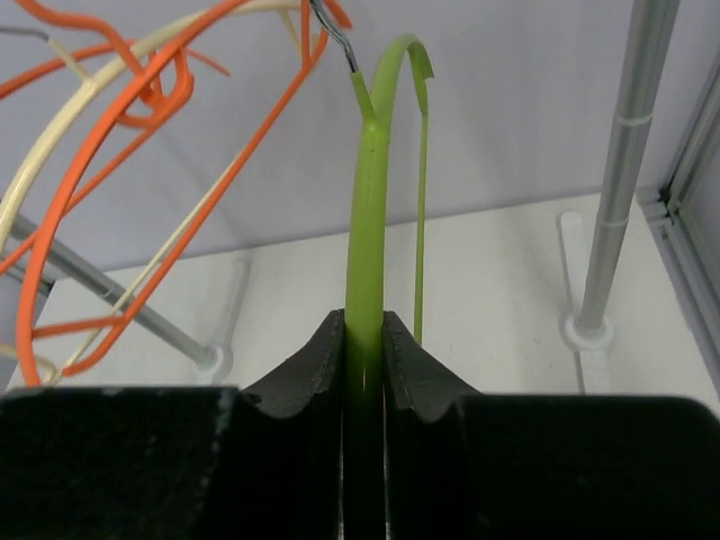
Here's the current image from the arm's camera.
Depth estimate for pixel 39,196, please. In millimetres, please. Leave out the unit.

699

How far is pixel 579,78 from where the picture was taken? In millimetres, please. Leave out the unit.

524

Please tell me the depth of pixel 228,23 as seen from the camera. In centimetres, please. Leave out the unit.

46.5

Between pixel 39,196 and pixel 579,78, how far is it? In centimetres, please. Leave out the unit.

80.2

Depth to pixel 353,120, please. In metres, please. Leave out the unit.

0.577

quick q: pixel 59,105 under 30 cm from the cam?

No.

